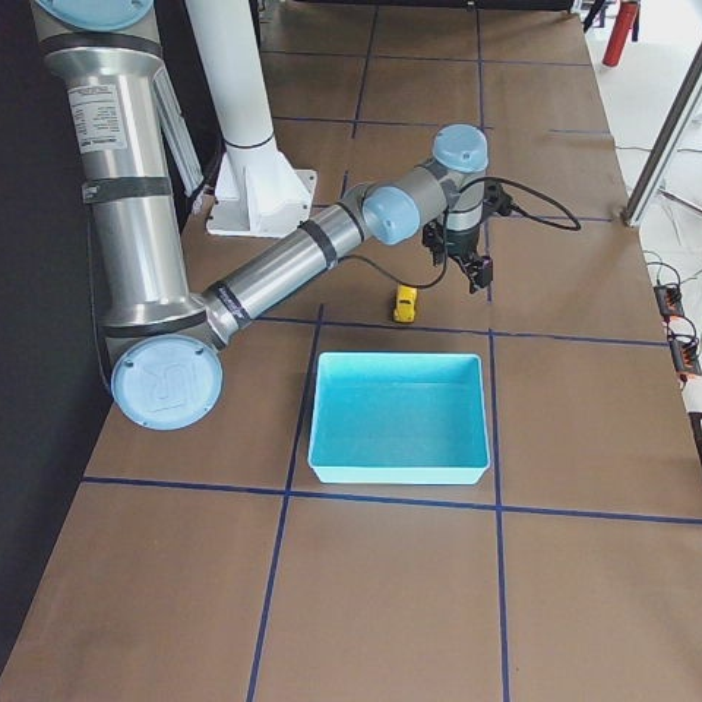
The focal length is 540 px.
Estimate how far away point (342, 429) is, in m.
1.094
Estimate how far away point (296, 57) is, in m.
1.940
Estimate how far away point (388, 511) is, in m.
1.003
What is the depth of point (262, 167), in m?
1.331
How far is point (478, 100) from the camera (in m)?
1.785
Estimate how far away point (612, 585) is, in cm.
93.1
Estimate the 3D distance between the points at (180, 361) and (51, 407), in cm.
64.9
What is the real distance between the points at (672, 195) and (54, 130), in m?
1.621
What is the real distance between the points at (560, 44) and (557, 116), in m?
0.471
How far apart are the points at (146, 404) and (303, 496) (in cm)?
48.6
